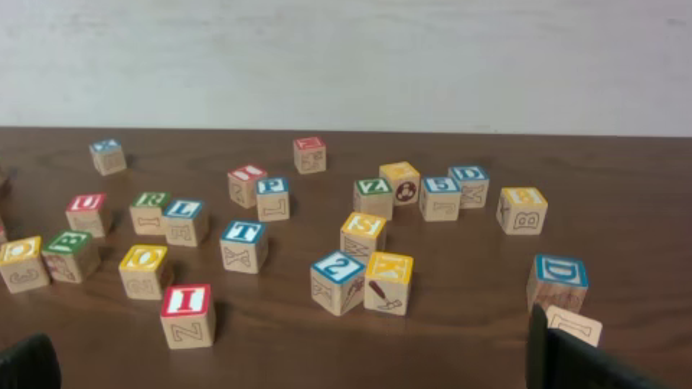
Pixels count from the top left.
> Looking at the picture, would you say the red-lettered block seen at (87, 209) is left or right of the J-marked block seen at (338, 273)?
left
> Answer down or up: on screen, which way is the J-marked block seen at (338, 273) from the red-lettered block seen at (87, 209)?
down
